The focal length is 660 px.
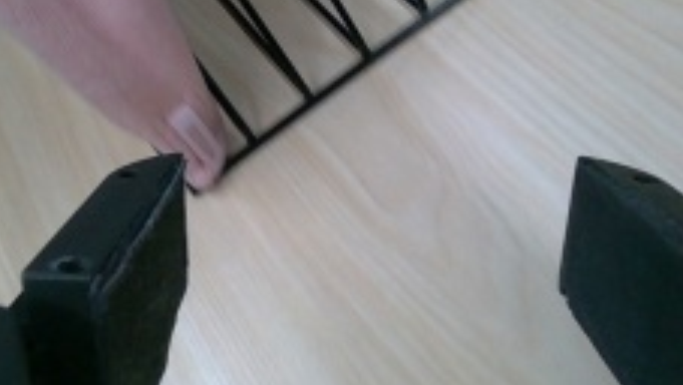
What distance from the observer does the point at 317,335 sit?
0.773 ft

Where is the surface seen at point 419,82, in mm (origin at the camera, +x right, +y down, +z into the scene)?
(32, -46, 272)

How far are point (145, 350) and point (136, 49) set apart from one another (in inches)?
6.39

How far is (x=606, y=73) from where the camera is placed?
25.0 centimetres

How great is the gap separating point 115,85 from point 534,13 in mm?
170

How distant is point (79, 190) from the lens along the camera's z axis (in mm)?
298

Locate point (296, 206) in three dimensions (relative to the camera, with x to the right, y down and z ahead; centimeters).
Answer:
(-1.8, 0.5, 26.2)

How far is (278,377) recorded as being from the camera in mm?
233

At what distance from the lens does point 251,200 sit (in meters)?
0.27

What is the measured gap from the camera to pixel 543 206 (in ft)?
0.77

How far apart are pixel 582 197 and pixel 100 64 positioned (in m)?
0.17

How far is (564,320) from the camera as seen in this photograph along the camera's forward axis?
216mm

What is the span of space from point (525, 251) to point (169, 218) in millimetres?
165

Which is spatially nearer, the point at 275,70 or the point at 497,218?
the point at 497,218

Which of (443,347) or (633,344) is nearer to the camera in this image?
(633,344)

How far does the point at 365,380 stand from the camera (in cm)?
22.5

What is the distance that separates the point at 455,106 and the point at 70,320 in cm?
21.3

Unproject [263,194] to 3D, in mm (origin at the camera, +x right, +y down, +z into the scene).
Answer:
(-32, 0, 269)

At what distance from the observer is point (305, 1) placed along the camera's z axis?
0.31m

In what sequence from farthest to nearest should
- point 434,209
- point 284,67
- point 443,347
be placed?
point 284,67 > point 434,209 > point 443,347

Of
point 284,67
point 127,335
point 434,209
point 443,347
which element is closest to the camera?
point 127,335

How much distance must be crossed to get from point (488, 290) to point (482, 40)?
10.7 centimetres
